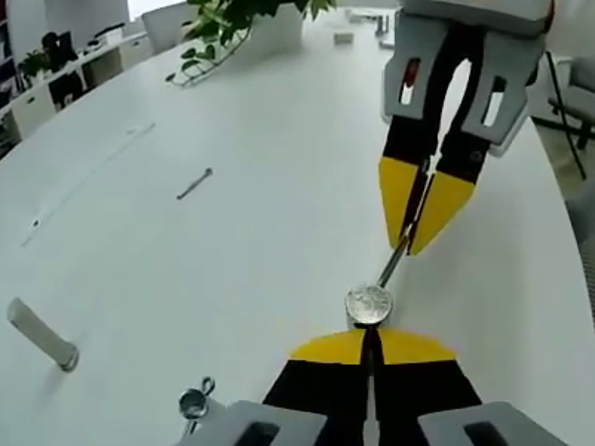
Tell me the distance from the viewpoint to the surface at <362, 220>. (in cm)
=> 25.3 cm
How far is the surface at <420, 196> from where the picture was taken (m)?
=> 0.149 m
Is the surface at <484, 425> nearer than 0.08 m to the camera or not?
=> Yes
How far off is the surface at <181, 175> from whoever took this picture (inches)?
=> 13.3 in
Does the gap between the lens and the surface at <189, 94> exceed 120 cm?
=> No
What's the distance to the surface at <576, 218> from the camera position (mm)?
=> 211 mm
